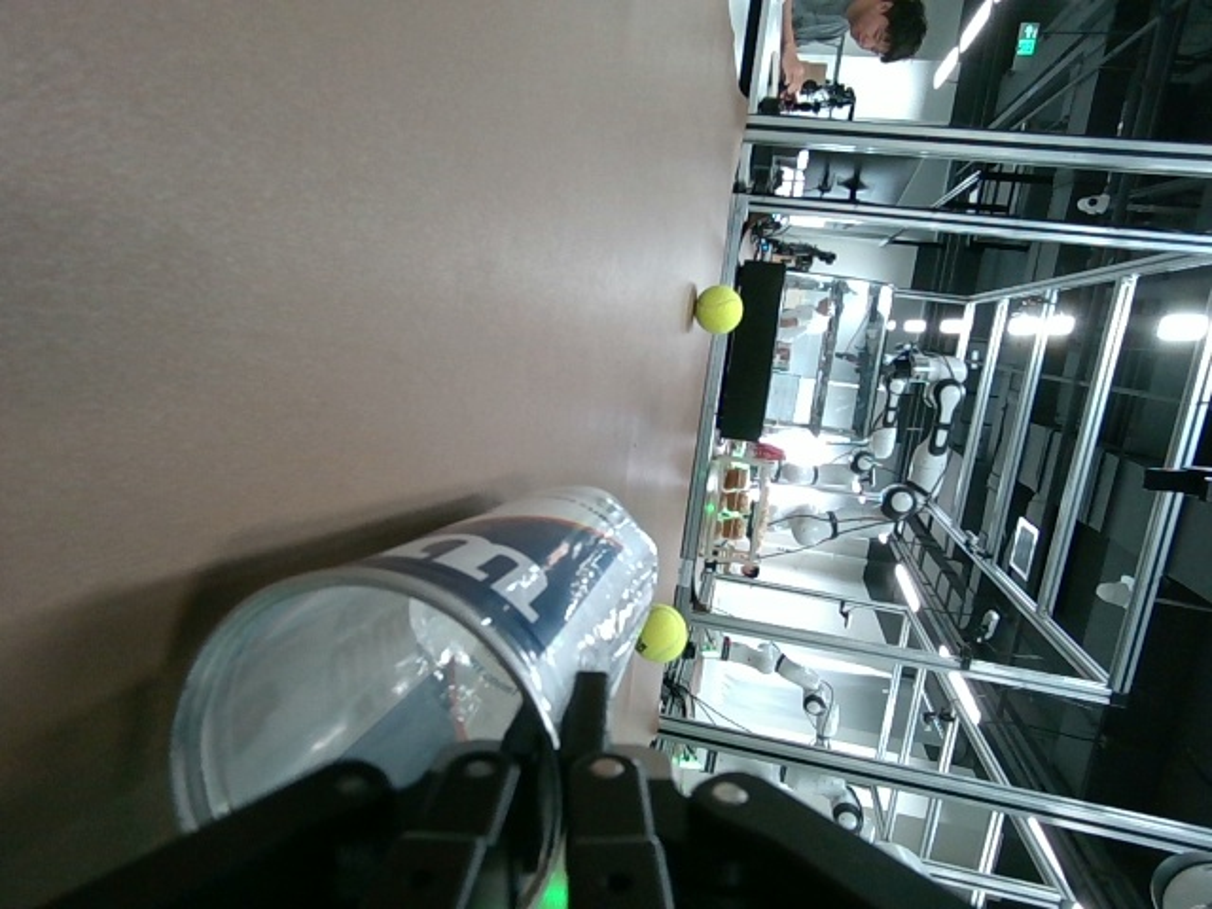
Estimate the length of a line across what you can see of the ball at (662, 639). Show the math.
Real size ~ 6.4 cm
Endpoints: (653, 661), (675, 611)
Apparent size = sqrt((675 - 653)**2 + (661 - 611)**2) = 55 px
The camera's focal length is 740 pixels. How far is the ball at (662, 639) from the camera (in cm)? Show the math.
Distance = focal length * real size / apparent size = 740 * 6.4 / 55 = 86.1 cm
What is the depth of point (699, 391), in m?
1.307
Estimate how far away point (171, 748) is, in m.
0.141
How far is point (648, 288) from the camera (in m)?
0.621
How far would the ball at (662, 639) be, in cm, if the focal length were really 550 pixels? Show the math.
Distance = focal length * real size / apparent size = 550 * 6.4 / 55 = 64.0 cm
